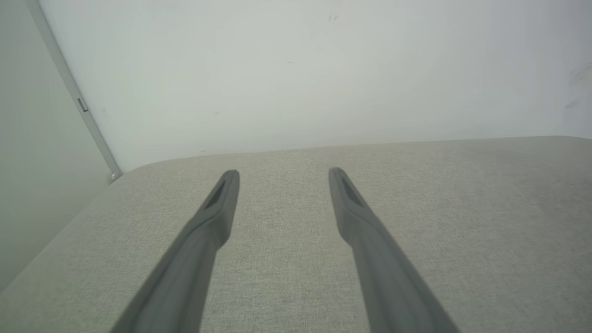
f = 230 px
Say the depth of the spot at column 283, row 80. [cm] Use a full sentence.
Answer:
The spot at column 283, row 80 appears at a camera distance of 59.1 centimeters.
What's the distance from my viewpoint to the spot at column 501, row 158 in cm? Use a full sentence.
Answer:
From the viewpoint of this photo, the spot at column 501, row 158 is 40.1 centimeters away.
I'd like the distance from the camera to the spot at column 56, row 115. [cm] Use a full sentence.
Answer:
From the viewpoint of this photo, the spot at column 56, row 115 is 52.4 centimeters away.
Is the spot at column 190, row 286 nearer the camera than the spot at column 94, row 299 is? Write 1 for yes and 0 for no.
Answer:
1
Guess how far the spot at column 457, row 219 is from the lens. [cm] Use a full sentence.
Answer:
The estimated depth of the spot at column 457, row 219 from the camera is 27.9 centimeters.
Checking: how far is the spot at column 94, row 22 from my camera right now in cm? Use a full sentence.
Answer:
The spot at column 94, row 22 sits 51.1 centimeters from the camera.
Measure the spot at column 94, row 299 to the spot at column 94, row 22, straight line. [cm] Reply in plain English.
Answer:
Straight-line distance, the spot at column 94, row 299 to the spot at column 94, row 22: 60.9 centimeters.
